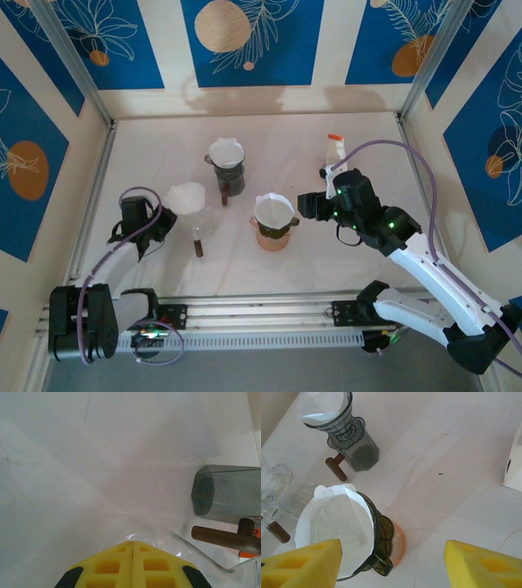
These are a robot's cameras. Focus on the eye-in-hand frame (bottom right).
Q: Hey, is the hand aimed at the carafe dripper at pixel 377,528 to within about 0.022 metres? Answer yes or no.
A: no
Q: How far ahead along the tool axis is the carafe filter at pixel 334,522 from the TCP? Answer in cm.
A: approx. 10 centimetres
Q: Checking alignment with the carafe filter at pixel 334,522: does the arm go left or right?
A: left
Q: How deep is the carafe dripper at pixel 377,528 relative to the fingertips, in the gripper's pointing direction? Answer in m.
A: approx. 0.07 metres
